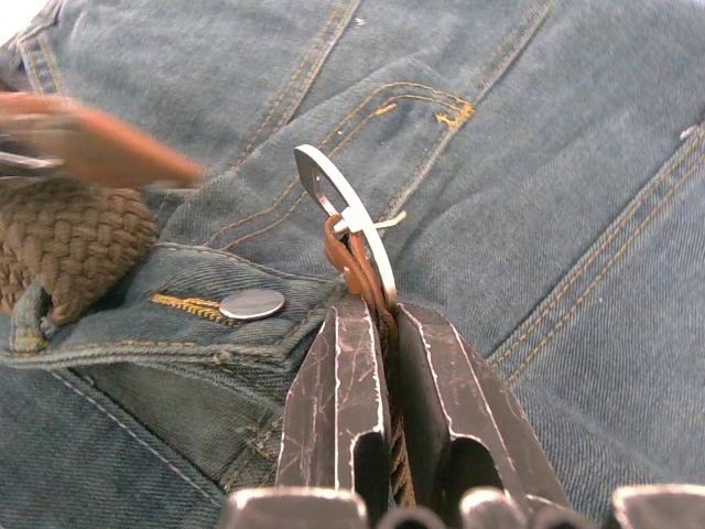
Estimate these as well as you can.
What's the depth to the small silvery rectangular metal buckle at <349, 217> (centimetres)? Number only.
10.0
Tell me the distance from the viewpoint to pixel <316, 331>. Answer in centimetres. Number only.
10.6
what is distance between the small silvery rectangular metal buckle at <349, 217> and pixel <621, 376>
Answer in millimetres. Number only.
108
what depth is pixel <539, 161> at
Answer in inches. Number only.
6.9
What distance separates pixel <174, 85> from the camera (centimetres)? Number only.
19.9
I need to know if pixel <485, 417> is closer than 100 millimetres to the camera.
Yes
